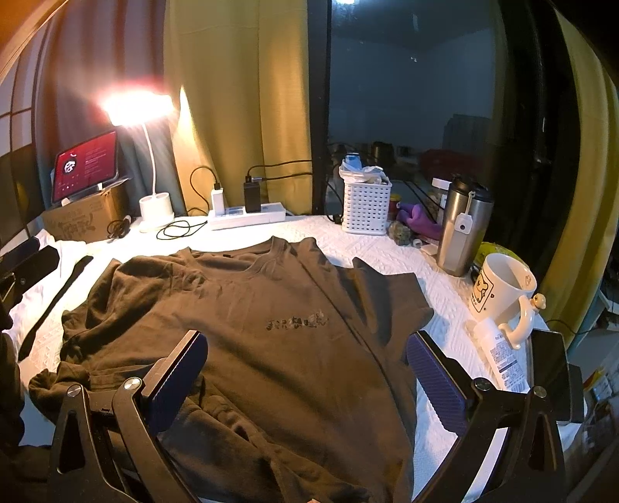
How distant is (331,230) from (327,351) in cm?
31.9

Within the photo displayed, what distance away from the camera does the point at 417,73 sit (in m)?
0.477

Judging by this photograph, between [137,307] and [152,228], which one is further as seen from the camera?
[152,228]

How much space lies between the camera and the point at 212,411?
17.7cm

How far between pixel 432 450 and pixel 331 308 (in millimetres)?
207

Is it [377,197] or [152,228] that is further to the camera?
[152,228]

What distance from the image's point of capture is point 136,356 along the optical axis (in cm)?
22.7

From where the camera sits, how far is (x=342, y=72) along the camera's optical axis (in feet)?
1.503

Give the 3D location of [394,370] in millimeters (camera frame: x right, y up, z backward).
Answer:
(92, -111, -227)

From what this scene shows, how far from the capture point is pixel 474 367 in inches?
8.58

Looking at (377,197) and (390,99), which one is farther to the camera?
(390,99)

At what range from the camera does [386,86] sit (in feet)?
1.624

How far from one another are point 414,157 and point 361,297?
56.1 centimetres

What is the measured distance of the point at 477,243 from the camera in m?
0.327

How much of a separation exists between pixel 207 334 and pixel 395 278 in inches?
11.34

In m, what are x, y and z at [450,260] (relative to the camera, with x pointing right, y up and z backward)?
(0.240, 0.009, -0.353)

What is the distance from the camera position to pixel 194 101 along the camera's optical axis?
1.255 ft
